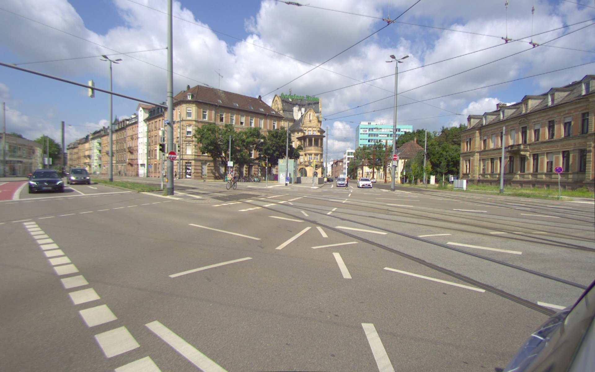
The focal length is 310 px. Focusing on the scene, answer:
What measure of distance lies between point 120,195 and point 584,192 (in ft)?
135

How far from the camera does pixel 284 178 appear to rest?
52989 millimetres

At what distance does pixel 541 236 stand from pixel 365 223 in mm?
4753

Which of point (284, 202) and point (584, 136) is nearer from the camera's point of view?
point (284, 202)

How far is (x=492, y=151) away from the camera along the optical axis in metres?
54.1

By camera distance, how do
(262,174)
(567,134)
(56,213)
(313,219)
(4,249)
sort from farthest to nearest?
1. (262,174)
2. (567,134)
3. (56,213)
4. (313,219)
5. (4,249)

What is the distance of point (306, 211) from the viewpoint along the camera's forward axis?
1284cm

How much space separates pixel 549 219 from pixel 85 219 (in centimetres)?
1680

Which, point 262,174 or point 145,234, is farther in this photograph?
point 262,174

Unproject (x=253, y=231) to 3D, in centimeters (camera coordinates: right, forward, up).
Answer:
(-107, 814, -125)

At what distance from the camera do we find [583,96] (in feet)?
116

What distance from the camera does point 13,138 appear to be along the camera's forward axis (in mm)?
56812

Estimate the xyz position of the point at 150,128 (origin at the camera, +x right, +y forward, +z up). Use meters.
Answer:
(-35.73, 76.95, 12.89)

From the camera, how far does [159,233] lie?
25.4 feet

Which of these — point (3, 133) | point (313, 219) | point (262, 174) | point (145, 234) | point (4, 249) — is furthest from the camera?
point (262, 174)

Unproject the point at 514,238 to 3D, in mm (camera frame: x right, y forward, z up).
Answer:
(5715, 7962, -1400)

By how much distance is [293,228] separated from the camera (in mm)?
8819

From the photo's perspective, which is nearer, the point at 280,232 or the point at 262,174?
the point at 280,232

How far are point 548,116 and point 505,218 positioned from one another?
40.5m

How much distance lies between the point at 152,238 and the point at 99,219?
4165mm

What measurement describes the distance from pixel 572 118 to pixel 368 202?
36.8m

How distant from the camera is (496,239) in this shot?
7.82 m

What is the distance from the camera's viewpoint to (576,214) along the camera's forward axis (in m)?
13.9
